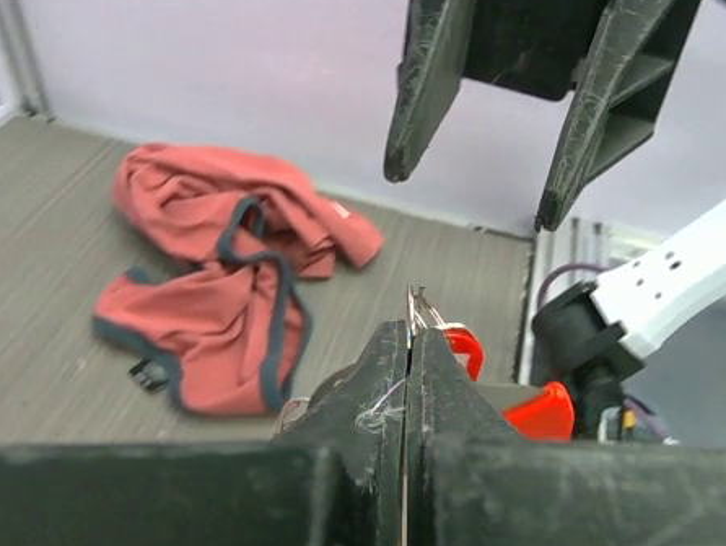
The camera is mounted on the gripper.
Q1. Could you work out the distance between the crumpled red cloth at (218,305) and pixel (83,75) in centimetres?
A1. 45.7 centimetres

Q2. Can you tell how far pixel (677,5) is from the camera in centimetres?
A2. 18.0 centimetres

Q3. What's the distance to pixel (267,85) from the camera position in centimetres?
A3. 80.7 centimetres

